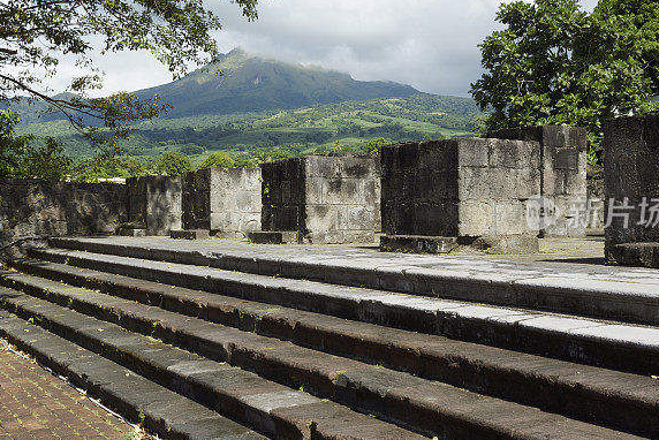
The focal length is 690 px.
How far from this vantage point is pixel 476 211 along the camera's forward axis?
345 inches

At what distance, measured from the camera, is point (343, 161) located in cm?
1215

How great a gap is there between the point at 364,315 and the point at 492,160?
14.1 feet

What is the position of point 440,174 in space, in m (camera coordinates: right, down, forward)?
(1.42, -0.58, 8.80)

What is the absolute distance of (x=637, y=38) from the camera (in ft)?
84.5

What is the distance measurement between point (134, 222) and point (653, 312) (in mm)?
13053

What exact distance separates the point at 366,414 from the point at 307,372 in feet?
2.18

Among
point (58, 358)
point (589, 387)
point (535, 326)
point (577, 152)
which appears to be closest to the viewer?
point (589, 387)

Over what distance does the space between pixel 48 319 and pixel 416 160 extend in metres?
5.11

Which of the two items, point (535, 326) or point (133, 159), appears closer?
point (535, 326)

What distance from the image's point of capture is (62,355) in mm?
7020

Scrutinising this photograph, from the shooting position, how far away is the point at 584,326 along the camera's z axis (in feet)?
12.9

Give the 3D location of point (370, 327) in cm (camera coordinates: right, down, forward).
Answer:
(30, 80, 514)

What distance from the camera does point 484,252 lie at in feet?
28.5

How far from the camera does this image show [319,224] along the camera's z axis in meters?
11.8

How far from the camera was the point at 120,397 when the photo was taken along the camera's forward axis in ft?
17.6

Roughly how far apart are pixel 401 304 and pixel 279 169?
7.65m

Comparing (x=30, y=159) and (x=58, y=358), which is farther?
(x=30, y=159)

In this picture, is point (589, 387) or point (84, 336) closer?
point (589, 387)

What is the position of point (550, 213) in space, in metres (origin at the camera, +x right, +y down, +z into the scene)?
(4.00, -0.12, 12.52)

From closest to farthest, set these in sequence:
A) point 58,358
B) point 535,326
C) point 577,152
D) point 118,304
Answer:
point 535,326 → point 58,358 → point 118,304 → point 577,152

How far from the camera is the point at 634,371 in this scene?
3519 mm

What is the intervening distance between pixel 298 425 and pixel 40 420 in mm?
2408
